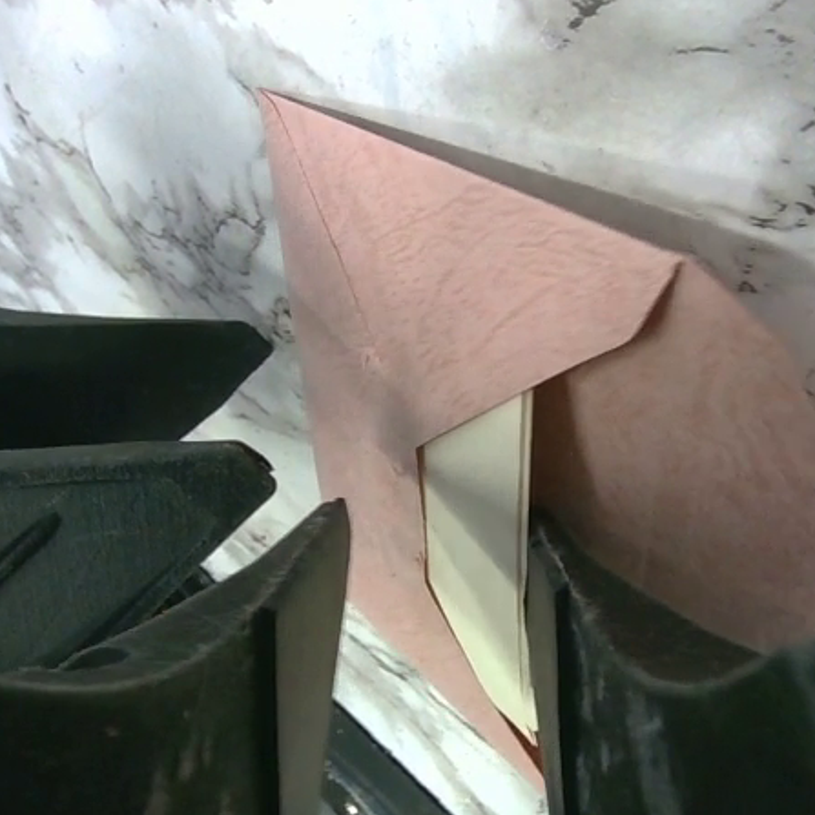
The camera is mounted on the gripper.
How far forward is the envelope, measured from the fingertips along where the gripper points? A rough figure will do. Write numbers in words. One inch
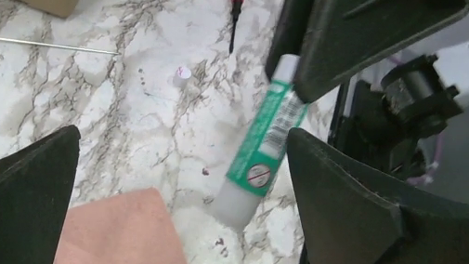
How far forward is the small white cap seen at (182, 76), measured from the fingertips along where the gripper points? A rough figure will do. Write numbers in words. Nine inches
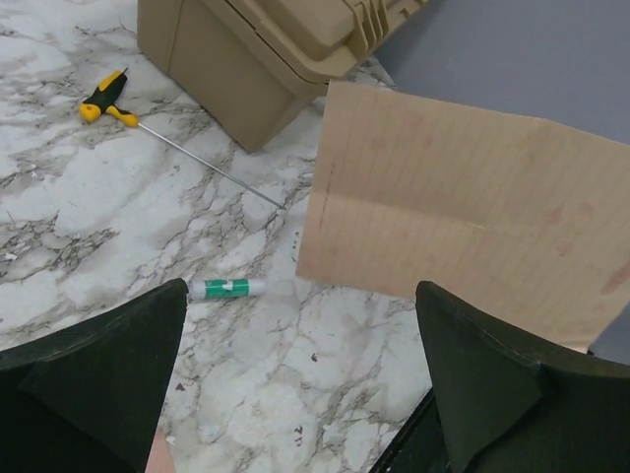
How far forward is the marble, measured from the fingertips along where the gripper points? A rough figure will do. Write numbers in words. Three inches
